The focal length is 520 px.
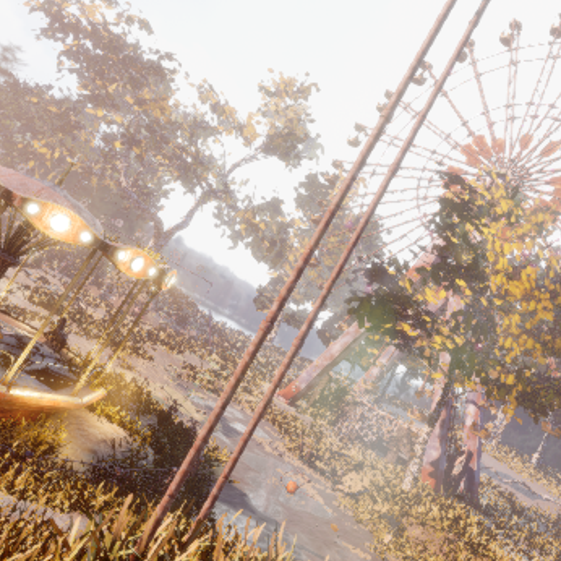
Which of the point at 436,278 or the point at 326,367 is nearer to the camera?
the point at 436,278

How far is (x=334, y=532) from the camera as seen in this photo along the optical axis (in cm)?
2040

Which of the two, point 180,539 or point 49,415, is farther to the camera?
point 49,415

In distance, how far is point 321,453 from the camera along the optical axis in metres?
30.7

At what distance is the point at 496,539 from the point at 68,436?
2593 centimetres

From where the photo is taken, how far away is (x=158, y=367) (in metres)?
31.5

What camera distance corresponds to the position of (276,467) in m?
25.4

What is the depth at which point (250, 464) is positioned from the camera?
2365 centimetres

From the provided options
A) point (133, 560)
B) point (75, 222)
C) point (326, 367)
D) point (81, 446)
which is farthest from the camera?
point (326, 367)

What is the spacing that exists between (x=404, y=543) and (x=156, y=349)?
20.7 meters

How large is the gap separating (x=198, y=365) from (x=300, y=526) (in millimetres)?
19954

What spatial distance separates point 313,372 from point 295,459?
1730 cm

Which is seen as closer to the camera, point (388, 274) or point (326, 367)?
point (388, 274)

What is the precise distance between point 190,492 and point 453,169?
4372 cm

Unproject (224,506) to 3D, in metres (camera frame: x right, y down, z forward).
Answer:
(-1.57, 7.02, 17.42)

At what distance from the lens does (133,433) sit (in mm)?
14889

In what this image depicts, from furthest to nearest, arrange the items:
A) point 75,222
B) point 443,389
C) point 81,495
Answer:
point 443,389
point 75,222
point 81,495

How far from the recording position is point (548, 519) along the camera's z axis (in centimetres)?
4910

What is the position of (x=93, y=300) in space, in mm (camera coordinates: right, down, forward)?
(-14490, 1371, 44482)

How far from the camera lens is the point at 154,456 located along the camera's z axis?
14.2 metres

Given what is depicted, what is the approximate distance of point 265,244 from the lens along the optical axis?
227 feet

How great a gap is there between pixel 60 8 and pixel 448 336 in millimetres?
50296

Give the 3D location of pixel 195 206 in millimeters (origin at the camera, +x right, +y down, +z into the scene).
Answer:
(-10325, -9717, 68161)
